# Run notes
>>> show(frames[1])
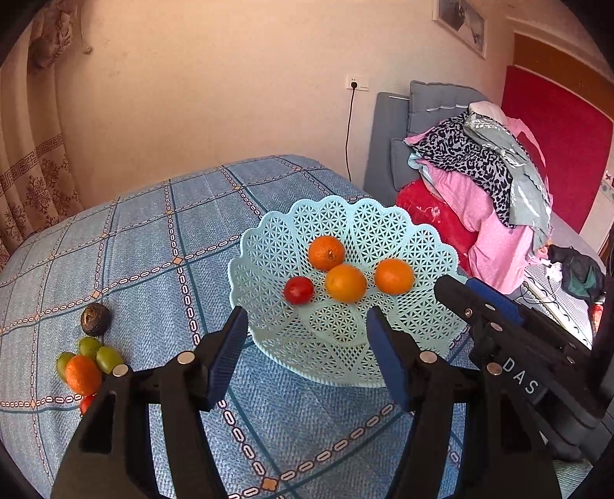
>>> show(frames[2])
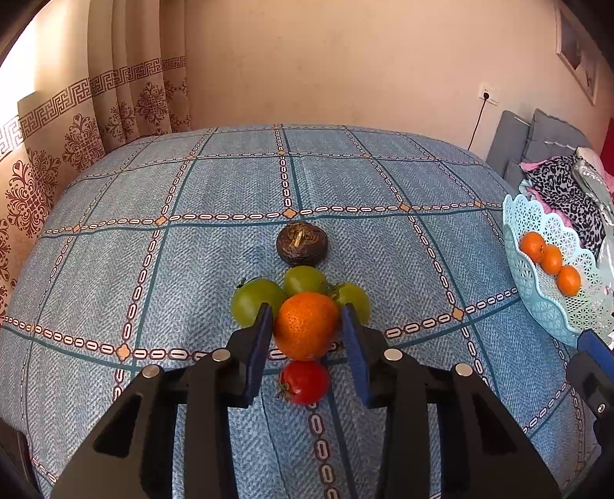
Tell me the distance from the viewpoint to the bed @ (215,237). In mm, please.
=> ~193mm.
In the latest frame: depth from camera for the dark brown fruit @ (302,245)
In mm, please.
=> ~172mm.
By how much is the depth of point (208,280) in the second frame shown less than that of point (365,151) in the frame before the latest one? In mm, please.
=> 1305mm.
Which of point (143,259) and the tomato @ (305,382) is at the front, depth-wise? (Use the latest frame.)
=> The tomato @ (305,382).
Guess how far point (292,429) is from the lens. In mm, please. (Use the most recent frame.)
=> ~105mm.
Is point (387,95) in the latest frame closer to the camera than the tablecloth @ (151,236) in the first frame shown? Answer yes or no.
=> No.
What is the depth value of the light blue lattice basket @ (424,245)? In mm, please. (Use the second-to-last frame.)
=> ~242mm.
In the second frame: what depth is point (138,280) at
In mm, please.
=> ~154mm.
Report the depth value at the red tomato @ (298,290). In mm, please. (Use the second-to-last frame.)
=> ~218mm.
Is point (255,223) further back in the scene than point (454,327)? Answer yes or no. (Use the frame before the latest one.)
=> Yes.
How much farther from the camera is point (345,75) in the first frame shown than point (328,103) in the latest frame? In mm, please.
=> 141mm.
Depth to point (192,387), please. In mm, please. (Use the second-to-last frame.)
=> ~62mm.
